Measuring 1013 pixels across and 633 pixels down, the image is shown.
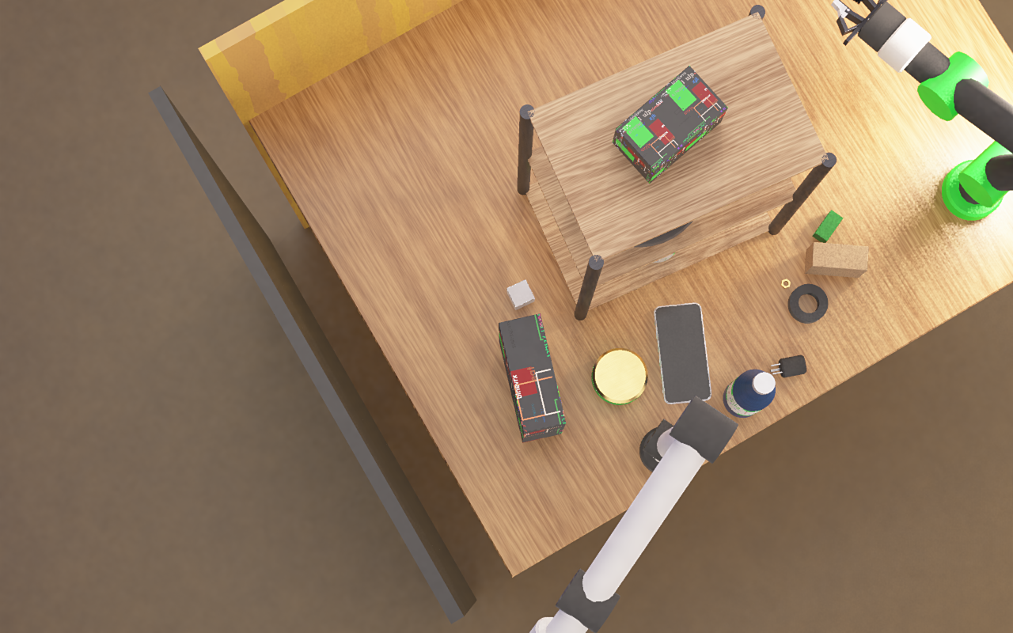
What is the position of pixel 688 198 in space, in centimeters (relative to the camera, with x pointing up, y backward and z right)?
(15.1, -226.2, 23.4)

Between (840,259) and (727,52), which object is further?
(840,259)

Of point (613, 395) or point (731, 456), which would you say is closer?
point (613, 395)

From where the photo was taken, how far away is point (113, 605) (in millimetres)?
3510

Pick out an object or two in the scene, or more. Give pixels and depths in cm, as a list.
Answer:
- can (620, 376): 266.7 cm
- block (520, 294): 268.7 cm

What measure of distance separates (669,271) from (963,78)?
524 mm

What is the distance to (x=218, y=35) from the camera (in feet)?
12.063

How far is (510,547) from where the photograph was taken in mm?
2665

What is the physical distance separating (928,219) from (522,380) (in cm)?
72.4

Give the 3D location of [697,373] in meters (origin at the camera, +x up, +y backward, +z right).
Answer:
(-0.088, -2.694, 0.293)

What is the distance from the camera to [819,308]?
8.851 ft

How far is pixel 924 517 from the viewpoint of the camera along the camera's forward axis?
3538mm

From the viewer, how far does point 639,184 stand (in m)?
2.264

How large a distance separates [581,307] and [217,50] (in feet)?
2.103

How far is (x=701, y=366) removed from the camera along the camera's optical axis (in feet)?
8.845

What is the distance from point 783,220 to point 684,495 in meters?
1.053

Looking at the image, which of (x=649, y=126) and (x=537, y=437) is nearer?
(x=649, y=126)

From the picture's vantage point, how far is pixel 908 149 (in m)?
2.753
